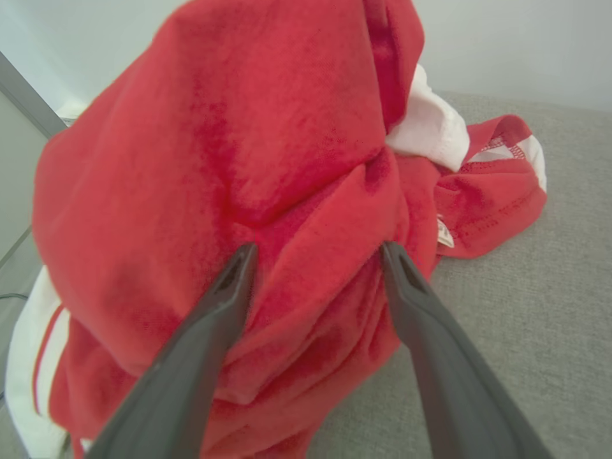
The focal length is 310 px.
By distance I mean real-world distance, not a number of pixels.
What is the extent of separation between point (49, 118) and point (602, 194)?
855 millimetres

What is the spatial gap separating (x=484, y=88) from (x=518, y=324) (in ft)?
1.11

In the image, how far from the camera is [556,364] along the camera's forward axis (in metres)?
0.12

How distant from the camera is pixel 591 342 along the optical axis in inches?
4.66

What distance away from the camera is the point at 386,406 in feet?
0.39

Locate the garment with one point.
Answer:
(263, 146)

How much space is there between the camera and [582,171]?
0.18 metres

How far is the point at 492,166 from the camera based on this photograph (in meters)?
0.16

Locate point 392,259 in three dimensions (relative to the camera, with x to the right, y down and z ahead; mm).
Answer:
(28, 10, 98)

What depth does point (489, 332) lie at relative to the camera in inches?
5.04

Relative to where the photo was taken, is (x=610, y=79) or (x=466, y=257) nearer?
(x=466, y=257)

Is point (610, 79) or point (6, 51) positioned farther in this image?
point (6, 51)

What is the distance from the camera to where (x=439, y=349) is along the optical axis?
70 mm

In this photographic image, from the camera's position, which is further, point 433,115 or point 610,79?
point 610,79

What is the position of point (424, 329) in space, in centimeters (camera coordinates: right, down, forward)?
(3.0, 2.5, 7.5)

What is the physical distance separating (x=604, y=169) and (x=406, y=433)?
0.20 meters

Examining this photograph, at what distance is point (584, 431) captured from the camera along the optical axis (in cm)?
10.1

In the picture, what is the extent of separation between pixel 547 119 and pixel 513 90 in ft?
0.58
